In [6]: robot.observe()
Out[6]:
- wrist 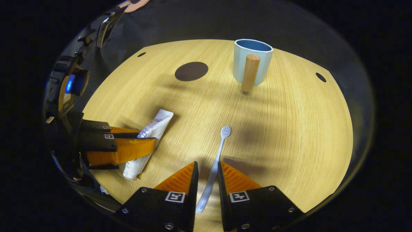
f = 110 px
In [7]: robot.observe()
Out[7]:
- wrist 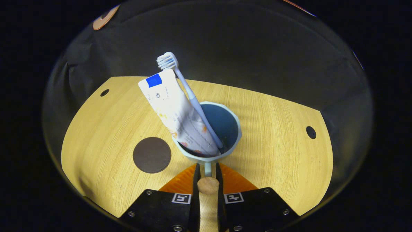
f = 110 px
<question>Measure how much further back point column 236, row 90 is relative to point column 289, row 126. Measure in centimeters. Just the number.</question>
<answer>9</answer>
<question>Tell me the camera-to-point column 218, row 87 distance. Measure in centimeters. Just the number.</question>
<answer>37</answer>
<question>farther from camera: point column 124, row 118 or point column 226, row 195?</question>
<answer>point column 124, row 118</answer>
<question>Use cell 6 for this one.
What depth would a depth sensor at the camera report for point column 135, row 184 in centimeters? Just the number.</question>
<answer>18</answer>
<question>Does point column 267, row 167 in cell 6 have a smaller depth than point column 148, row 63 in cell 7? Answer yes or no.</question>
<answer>yes</answer>
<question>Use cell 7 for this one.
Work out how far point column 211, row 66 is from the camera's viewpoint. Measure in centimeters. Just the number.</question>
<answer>33</answer>
